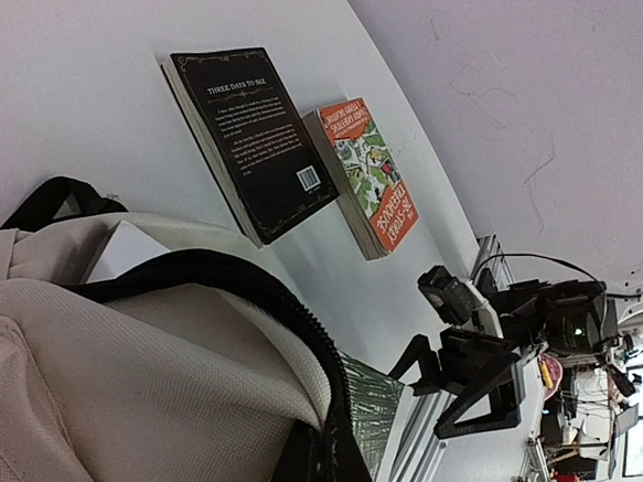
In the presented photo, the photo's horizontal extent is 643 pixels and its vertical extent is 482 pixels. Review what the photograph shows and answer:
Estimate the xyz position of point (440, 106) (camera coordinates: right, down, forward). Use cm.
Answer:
(23.3, -26.3, 67.8)

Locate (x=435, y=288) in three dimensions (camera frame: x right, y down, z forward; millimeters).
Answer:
(97, 41, 310)

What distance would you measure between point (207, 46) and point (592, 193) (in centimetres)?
70.6

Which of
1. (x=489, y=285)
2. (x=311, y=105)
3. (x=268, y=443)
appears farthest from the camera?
(x=489, y=285)

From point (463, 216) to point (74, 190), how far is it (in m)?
0.69

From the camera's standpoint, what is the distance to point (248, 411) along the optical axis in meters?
0.10

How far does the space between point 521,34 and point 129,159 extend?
2.076 ft

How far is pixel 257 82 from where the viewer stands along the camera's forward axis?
1.295ft

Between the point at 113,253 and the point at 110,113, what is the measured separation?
0.17m

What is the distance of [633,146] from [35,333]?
82.0cm

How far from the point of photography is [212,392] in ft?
0.34

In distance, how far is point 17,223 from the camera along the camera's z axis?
0.20 metres

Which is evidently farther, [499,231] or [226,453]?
[499,231]

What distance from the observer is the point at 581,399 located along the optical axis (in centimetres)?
253.7

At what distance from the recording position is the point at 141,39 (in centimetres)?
30.9

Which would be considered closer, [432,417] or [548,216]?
[432,417]

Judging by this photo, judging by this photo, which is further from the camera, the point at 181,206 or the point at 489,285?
the point at 489,285

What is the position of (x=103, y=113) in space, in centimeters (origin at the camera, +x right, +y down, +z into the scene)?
(-18.8, -10.9, 27.2)

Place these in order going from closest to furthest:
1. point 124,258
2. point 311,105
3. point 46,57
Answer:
point 124,258
point 46,57
point 311,105

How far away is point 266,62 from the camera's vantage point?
16.24 inches

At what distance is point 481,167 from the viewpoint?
0.70 m

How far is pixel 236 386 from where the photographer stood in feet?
0.32

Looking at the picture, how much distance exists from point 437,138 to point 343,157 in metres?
0.36
